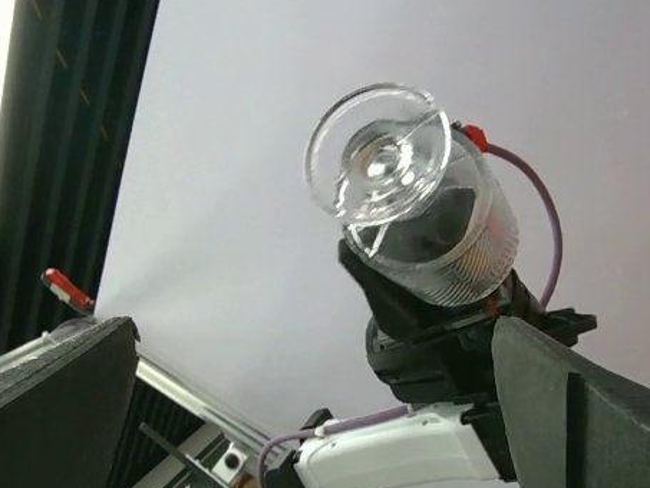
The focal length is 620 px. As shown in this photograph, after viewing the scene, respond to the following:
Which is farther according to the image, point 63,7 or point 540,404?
point 63,7

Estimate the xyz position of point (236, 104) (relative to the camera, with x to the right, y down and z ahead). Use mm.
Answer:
(-123, -194, 862)

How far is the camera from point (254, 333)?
95.7 cm

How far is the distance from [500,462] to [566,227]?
38.2 cm

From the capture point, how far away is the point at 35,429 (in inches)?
3.94

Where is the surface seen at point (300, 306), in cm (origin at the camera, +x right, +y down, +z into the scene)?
(-3.5, 9.2, 90.9)

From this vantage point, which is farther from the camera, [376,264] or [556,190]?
[556,190]

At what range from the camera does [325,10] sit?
0.775m

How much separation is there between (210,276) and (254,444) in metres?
0.276

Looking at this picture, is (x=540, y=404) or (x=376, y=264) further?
(x=376, y=264)

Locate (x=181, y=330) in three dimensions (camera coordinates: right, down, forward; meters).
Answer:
(-0.235, 0.143, 1.018)

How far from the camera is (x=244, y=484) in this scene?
0.956 meters

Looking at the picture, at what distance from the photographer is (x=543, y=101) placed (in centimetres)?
69.9

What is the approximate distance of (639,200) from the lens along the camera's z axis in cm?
68.4

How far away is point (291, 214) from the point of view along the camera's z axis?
2.865 ft

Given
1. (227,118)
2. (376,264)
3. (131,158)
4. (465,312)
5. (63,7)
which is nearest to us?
(376,264)

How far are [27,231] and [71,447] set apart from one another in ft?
8.619

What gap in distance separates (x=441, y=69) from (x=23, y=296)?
7.865 ft

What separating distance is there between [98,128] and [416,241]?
100.18 inches

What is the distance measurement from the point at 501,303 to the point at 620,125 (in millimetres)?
438

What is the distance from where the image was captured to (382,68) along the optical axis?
2.509ft

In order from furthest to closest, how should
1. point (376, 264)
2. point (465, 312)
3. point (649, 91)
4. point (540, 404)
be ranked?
point (649, 91) → point (465, 312) → point (376, 264) → point (540, 404)

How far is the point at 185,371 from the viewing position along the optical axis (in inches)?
40.86
